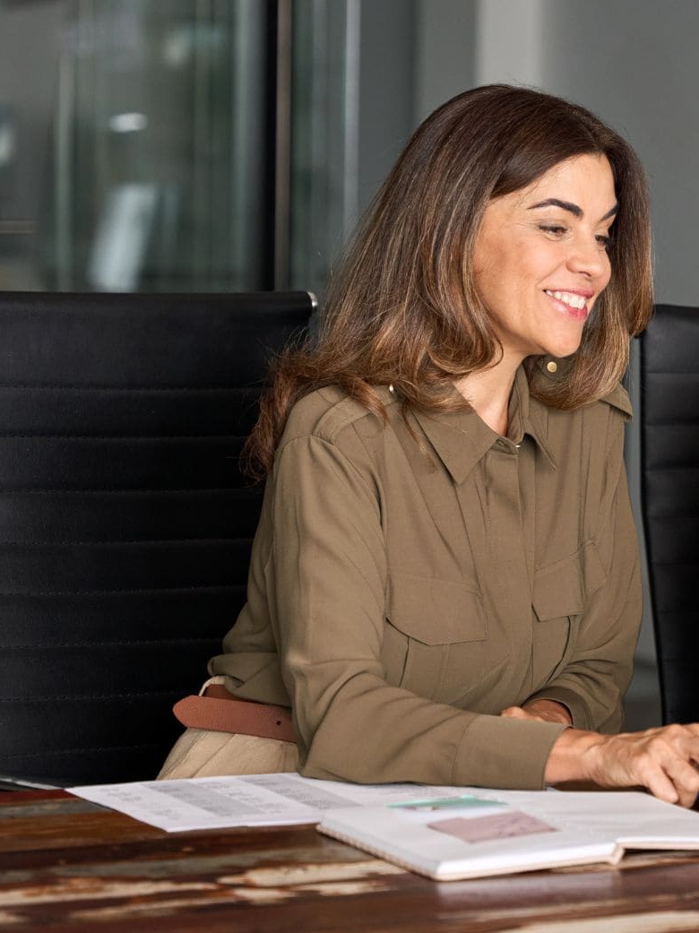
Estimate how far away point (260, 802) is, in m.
3.14
